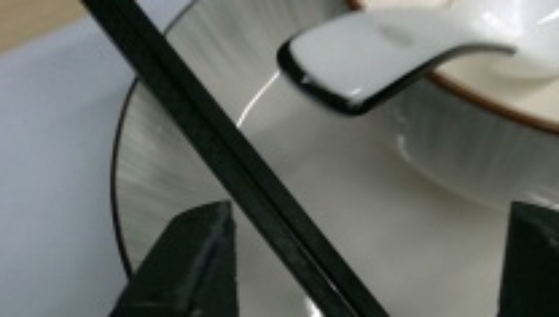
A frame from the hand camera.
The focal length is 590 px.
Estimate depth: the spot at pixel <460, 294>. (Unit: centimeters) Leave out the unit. 15
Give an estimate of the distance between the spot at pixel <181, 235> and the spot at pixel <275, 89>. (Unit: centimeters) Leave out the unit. 11
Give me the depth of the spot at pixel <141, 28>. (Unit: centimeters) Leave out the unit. 16
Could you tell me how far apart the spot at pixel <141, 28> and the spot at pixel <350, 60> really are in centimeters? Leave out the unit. 9
